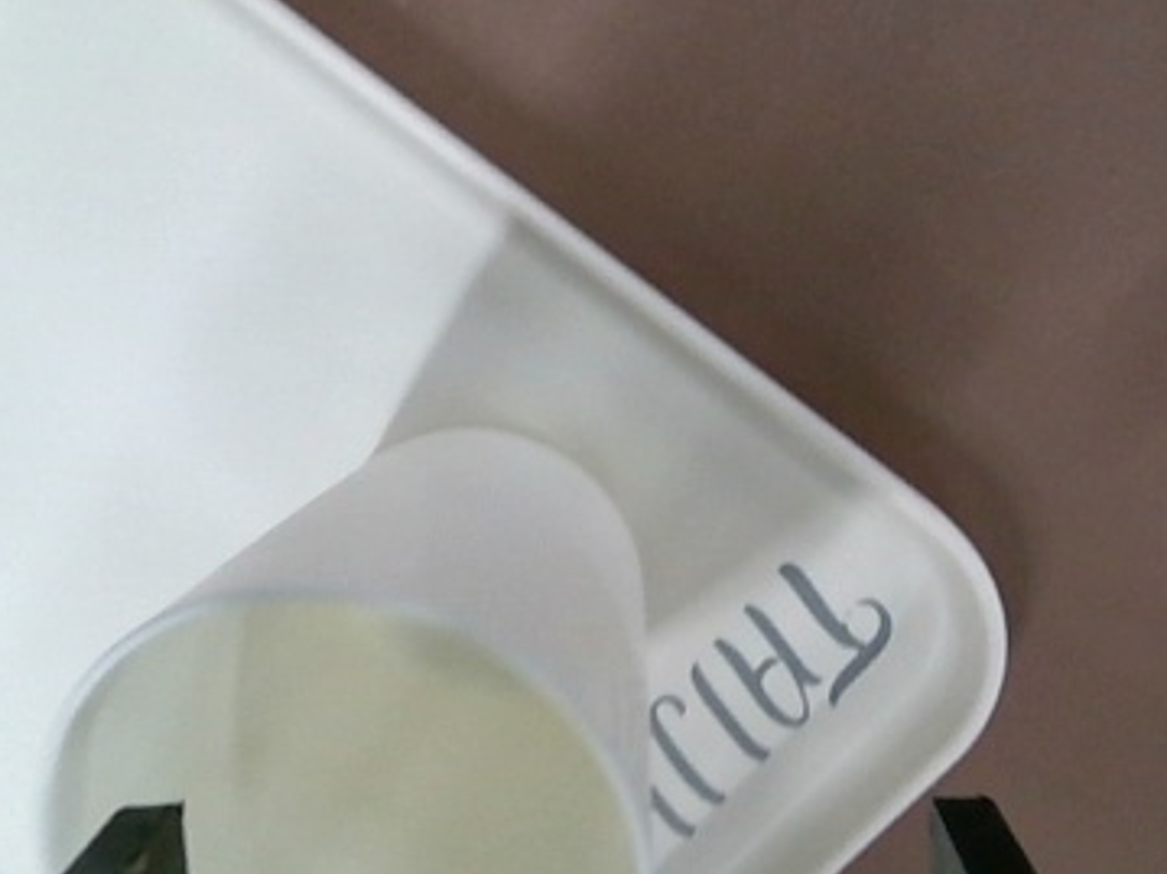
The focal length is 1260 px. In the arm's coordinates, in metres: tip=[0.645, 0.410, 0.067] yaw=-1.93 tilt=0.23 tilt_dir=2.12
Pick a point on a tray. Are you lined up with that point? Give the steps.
Tray: pixel (102, 268)
Going straight down, the gripper lands at: (617, 623)
Offset right in the image ~ -0.092 m
Offset up in the image ~ 0.058 m
Image right, in the arm's axes = (cos(yaw), sin(yaw)) = (cos(-1.93), sin(-1.93)) = (-0.352, -0.936)
Image up, in the arm's axes = (-sin(yaw), cos(yaw)) = (0.936, -0.352)
Move = offset right * image right + offset up * image up = -0.092 * (-0.352, -0.936) + 0.058 * (0.936, -0.352) = (0.087, 0.066) m
Goal = tip + move = (0.645, 0.410) + (0.087, 0.066) = (0.732, 0.476) m
Length of the move = sqrt(0.087**2 + 0.066**2) = 0.109 m
Lined up (within 0.02 m)? 0.109 >= 0.02, so no
